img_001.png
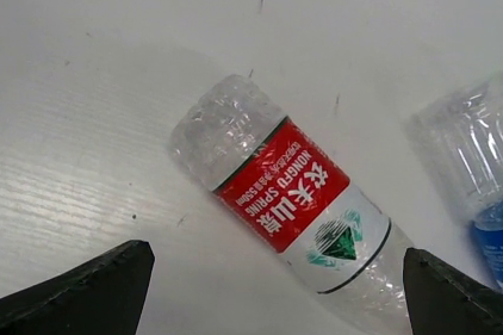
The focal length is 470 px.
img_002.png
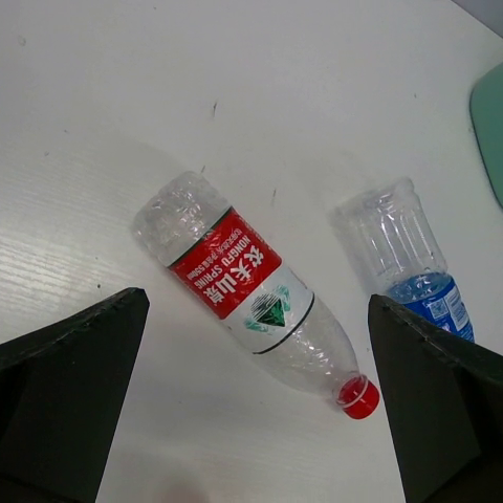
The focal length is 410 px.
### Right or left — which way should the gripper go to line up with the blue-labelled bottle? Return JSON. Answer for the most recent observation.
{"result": "right"}

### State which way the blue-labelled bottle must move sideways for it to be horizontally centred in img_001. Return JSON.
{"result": "left"}

